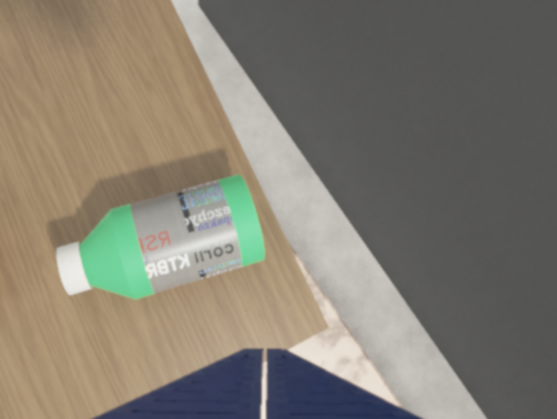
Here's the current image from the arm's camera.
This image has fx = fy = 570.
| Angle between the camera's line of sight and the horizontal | 79° |
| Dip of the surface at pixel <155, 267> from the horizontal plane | 30° |
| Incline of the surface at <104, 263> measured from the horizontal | 36° |
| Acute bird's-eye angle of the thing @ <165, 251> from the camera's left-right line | 17° |
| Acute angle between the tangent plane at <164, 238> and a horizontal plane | 1° |
